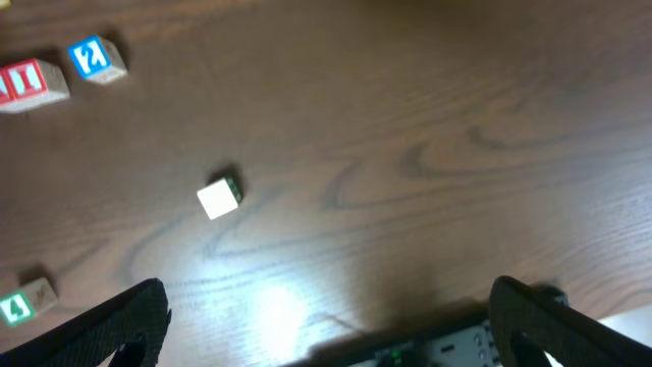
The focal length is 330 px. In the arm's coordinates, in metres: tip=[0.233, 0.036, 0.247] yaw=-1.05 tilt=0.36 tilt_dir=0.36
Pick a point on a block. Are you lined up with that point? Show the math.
Block: at (94, 52)
Going straight down, the gripper lands at: (309, 196)
Gap right in the picture ≈ -0.196 m
Gap up in the picture ≈ 0.135 m
Picture right, in the arm's axes = (cos(yaw), sin(yaw)) = (cos(-1.05), sin(-1.05)) = (0.498, -0.867)
Picture up, in the arm's axes = (-sin(yaw), cos(yaw)) = (0.867, 0.498)
Move = gap right × picture right + gap up × picture up = -0.196 × (0.498, -0.867) + 0.135 × (0.867, 0.498) = (0.019, 0.237) m
Target = tip + move = (0.233, 0.036) + (0.019, 0.237) = (0.252, 0.273) m
Distance to move = √(0.019² + 0.237²) = 0.238 m
Lined up (within 0.02 m)? 0.238 ≥ 0.02, so no
